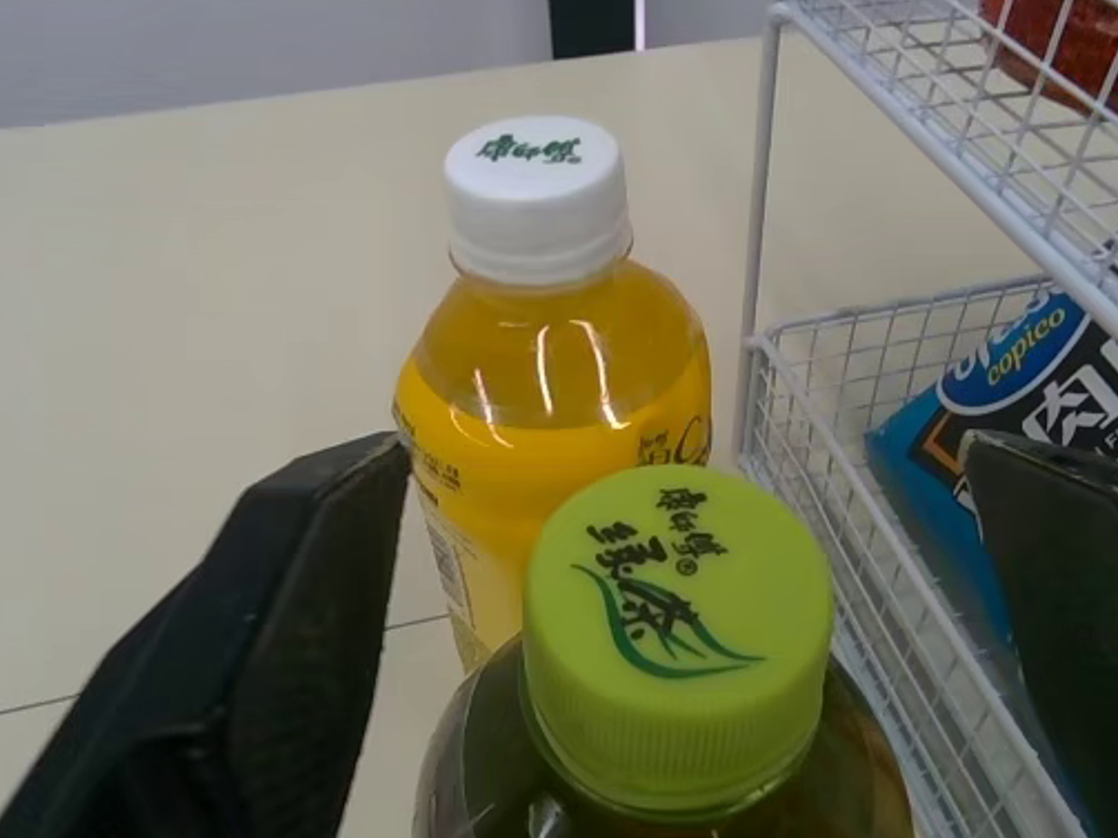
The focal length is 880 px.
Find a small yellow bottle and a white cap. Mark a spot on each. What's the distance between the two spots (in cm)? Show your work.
Small yellow bottle: pixel (556, 374), depth: about 14.6 cm
White cap: pixel (536, 181), depth: about 13.3 cm
Offset in the image plane: about 3.0 cm
Depth offset = 14.6 - 13.3 = 1.3 cm
Total distance = sqrt(offset in the image plane^2 + depth offset^2) = sqrt(3.0^2 + 1.3^2) = 3.3 cm
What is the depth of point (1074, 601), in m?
0.08
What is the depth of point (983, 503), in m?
0.10
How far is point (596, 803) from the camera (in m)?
0.08
